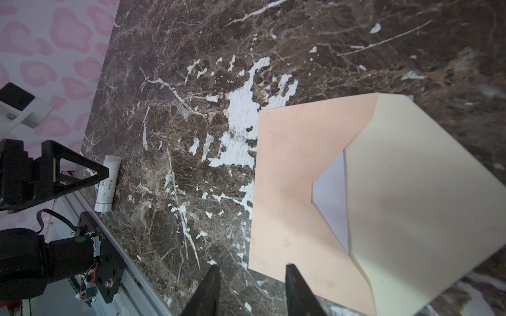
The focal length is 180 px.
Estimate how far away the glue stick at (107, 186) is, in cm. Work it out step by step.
Physical span ≈ 10.1 cm
Edges: (102, 212), (113, 156)
Span in pixels = √((113 − 102)² + (212 − 156)²) = 57 px
Distance from the camera = focal length × physical span / span in pixels = 180 × 10.1 / 57 = 31.9 cm
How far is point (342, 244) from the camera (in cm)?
14.7
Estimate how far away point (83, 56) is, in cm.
48.4
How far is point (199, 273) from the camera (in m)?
0.22
